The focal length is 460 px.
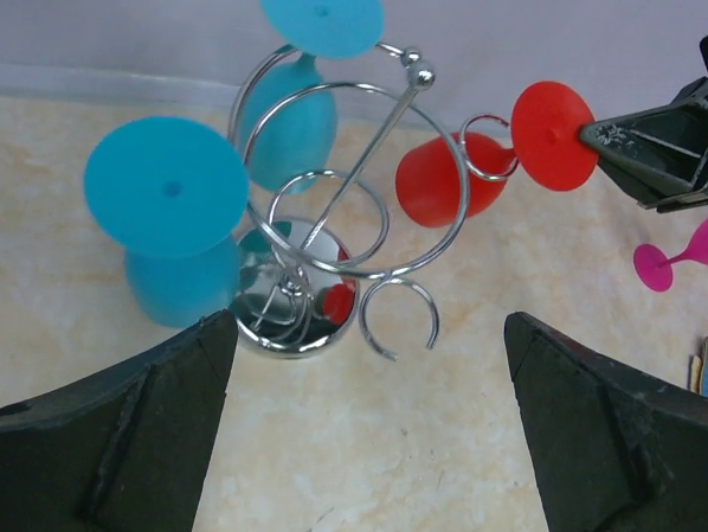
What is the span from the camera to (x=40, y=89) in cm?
46.6

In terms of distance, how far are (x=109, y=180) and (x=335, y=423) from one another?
12.47 inches

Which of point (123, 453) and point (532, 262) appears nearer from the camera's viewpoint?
point (123, 453)

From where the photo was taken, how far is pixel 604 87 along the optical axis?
60.9 cm

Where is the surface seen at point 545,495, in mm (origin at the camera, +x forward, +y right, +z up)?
(114, 48, -58)

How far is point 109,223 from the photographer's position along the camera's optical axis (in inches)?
8.35

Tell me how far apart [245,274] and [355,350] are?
13.6 cm

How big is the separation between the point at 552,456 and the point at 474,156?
0.281m

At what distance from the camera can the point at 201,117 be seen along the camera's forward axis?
0.510 meters

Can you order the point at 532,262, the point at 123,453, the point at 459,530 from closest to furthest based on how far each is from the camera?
the point at 123,453
the point at 459,530
the point at 532,262

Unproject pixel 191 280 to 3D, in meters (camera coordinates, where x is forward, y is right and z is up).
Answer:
(0.292, -0.102, -0.009)

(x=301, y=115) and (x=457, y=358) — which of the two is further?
(x=457, y=358)

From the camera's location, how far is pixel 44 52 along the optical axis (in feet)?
1.480

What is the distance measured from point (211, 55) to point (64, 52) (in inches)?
5.40

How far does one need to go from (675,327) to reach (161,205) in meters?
0.697

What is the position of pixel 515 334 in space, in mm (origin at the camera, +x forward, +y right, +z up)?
(137, 49, -21)

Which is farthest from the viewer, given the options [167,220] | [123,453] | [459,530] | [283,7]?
[459,530]

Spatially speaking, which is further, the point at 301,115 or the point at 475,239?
the point at 475,239

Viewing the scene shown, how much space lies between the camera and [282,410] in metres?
0.439

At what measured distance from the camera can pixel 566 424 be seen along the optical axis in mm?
101

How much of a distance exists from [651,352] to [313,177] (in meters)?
0.528

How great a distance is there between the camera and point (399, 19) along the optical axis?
47.0 centimetres

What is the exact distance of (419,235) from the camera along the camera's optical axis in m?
0.550
